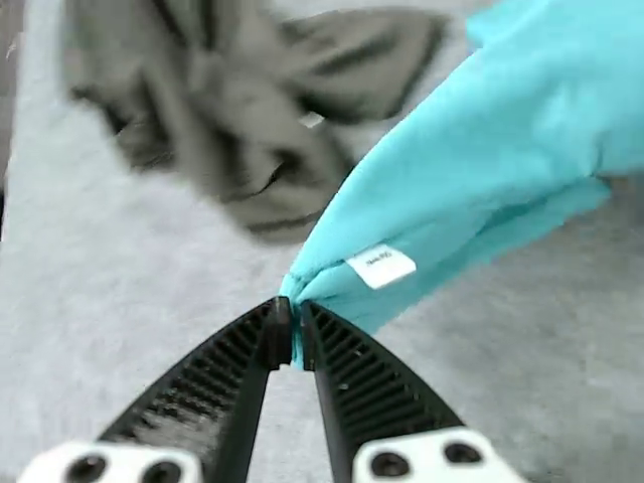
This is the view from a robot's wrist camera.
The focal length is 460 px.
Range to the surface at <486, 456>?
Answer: The surface at <486, 456> sits about 73 millimetres away.
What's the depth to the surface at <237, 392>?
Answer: 93 millimetres.
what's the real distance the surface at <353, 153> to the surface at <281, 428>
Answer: It comes to 203 millimetres.
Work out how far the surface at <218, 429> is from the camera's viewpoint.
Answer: It's 82 millimetres away.
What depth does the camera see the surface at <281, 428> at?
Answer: Around 332 millimetres.
